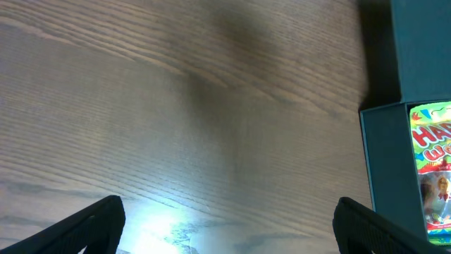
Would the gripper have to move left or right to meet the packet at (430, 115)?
right
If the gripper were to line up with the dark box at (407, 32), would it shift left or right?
right
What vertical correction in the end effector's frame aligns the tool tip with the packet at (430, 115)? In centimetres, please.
down 5.2
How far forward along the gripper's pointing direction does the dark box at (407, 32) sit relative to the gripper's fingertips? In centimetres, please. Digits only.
24.9
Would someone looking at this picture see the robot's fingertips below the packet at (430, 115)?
yes
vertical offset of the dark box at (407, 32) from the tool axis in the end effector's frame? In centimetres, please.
up 5.3
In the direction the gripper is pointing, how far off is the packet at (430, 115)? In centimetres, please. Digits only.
22.4
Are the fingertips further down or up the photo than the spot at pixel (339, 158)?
down
